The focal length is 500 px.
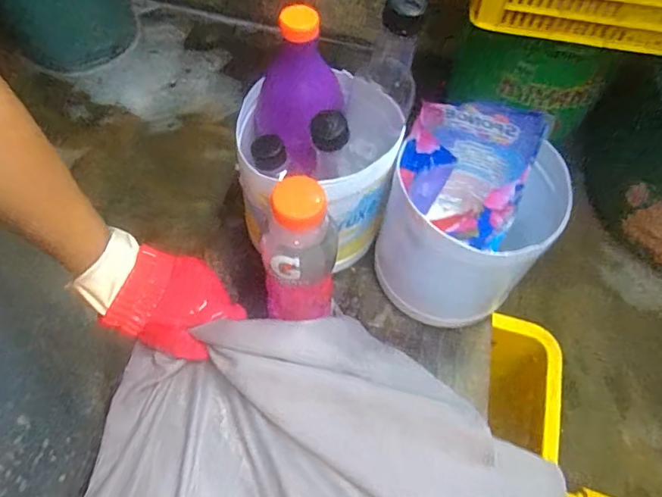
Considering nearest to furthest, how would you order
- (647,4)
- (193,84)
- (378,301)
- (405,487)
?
(405,487) < (378,301) < (647,4) < (193,84)

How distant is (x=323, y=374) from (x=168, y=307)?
0.16 meters

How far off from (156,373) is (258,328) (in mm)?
113

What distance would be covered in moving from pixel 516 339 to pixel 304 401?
10.38 inches

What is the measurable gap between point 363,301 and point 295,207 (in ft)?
0.73

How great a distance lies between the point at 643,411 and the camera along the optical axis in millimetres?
1157

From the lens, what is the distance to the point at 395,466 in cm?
45.2

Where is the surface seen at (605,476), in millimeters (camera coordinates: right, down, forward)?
(580, 483, 1062)

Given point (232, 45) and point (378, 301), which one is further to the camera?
point (232, 45)

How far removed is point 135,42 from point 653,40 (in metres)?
1.47

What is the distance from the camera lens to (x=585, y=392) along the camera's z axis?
3.785 ft

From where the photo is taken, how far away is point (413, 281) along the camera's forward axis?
1.583ft

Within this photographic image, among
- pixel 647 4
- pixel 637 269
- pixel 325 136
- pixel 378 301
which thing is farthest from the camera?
pixel 637 269

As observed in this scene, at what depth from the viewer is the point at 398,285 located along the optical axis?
51.1 centimetres

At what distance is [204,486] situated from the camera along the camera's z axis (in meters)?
0.46

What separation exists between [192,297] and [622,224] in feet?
3.87

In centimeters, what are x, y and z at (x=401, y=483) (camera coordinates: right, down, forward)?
(6.2, 21.0, 44.8)

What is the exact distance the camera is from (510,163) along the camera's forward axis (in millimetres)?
482

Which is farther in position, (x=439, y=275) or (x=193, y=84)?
(x=193, y=84)

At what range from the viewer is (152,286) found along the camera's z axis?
0.48 meters

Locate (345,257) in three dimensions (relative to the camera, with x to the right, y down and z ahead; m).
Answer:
(0.016, 0.009, 0.538)

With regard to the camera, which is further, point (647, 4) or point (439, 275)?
point (647, 4)

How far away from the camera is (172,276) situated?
0.49 m
